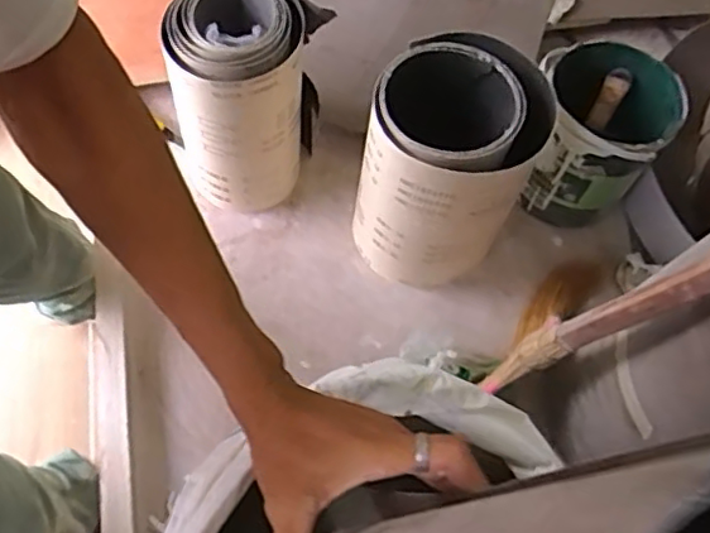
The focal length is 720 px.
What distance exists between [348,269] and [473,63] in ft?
1.14

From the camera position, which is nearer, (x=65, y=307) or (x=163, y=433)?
(x=163, y=433)

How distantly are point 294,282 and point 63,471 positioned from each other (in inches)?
18.02

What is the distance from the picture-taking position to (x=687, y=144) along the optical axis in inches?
45.78

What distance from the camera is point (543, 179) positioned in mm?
1050

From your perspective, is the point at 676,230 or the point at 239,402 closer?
the point at 239,402

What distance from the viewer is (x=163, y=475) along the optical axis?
91.9cm

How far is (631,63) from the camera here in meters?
1.01

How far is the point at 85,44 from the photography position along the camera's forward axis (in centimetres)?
37.9

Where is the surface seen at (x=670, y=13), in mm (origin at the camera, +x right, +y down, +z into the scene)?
(560, -452, 1295)

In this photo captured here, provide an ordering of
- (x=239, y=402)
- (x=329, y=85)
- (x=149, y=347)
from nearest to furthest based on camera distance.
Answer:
(x=239, y=402) → (x=149, y=347) → (x=329, y=85)

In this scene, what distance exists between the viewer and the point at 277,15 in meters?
0.86

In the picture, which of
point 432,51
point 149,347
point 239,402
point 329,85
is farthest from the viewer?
point 329,85

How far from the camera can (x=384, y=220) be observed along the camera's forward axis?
0.94 m

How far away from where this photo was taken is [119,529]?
84.1 centimetres

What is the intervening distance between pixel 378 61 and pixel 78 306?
62.8 cm

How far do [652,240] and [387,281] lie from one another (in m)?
0.39

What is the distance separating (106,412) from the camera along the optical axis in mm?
893

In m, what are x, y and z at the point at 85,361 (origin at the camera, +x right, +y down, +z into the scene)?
(-0.506, 0.179, 1.334)

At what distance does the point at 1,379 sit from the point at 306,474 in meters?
1.08

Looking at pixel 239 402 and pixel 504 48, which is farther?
pixel 504 48

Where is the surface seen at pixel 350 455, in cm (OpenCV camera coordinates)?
(-0.3, 10.6, 41.9)

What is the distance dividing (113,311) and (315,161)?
389mm
